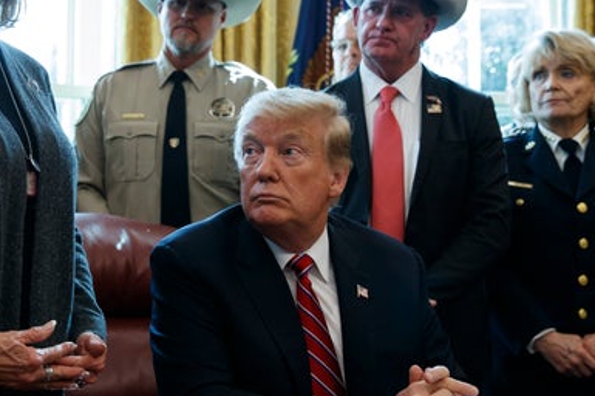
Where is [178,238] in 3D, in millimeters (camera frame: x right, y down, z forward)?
(-229, 79, 2154)

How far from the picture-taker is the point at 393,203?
308 centimetres

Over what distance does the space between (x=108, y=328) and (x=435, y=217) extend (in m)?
0.93

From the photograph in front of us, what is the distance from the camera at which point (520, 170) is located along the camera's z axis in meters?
3.41

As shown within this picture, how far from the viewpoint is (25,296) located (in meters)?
1.82

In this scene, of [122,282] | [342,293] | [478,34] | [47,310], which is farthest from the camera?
[478,34]

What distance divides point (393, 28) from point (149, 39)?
2251 millimetres

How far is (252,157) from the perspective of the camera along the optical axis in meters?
2.27

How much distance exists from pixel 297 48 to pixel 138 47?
0.77 metres

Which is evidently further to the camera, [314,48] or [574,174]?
[314,48]

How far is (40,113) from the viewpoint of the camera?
1.94 metres

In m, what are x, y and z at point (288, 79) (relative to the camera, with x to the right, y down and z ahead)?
(-0.04, -0.53, 5.04)

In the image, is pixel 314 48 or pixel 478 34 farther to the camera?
pixel 478 34

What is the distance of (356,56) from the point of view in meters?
4.50

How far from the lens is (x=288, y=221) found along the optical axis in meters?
2.20

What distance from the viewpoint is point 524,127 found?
361 centimetres

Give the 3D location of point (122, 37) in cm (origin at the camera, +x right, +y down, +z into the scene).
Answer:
(-82, -76, 524)

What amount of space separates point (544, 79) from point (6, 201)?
2039mm

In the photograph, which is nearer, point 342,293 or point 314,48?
point 342,293

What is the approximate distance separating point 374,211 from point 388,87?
1.22 ft

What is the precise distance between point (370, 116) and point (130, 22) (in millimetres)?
2340

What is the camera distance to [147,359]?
2.77 m

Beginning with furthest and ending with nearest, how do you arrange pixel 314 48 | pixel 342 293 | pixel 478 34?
pixel 478 34 → pixel 314 48 → pixel 342 293
